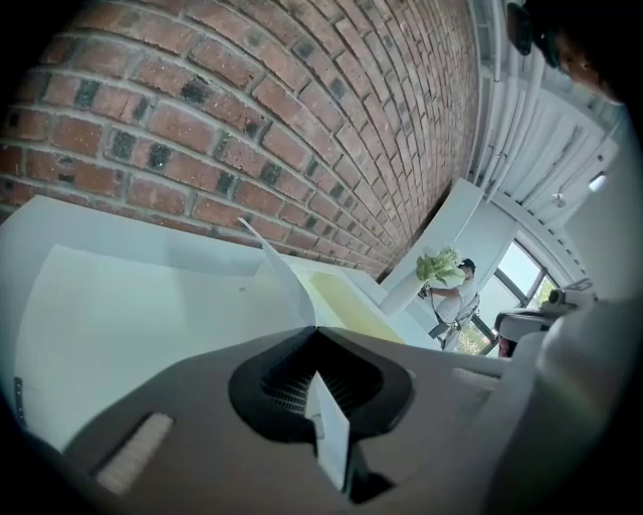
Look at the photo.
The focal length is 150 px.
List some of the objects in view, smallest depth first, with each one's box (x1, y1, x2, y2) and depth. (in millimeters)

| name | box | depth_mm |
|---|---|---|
| yellow paper sheet | [309, 272, 404, 343] | 333 |
| green plant | [416, 246, 462, 286] | 366 |
| white vase | [380, 269, 426, 316] | 465 |

